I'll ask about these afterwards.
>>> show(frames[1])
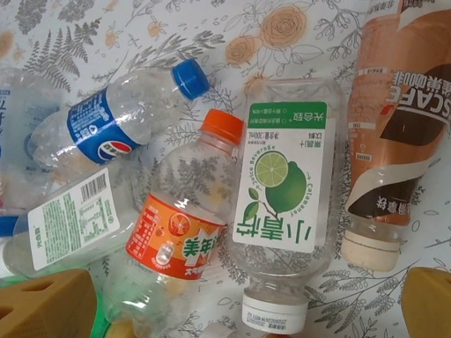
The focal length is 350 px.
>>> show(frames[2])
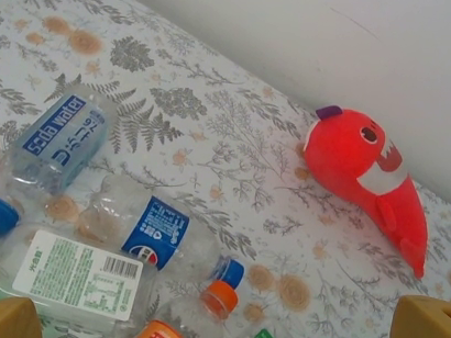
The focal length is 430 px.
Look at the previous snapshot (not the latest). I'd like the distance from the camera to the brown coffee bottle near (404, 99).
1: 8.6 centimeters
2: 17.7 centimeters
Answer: 2
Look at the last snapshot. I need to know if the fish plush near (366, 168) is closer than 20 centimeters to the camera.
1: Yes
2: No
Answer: 2
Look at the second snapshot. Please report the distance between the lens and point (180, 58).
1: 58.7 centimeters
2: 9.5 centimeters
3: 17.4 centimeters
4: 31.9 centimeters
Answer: 1
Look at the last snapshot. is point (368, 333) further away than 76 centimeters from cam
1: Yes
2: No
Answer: 2
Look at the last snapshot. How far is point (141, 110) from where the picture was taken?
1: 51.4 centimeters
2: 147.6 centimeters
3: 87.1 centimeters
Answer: 1
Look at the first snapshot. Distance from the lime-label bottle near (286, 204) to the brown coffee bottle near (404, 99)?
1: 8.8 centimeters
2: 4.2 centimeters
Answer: 1
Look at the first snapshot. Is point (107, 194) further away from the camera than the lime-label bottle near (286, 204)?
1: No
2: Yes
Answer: 2
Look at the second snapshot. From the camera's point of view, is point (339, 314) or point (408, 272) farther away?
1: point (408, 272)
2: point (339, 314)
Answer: 1
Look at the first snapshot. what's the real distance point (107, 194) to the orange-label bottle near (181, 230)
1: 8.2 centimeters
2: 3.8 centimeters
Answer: 1
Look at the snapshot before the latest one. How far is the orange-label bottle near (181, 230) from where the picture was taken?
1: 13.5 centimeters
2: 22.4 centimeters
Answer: 2
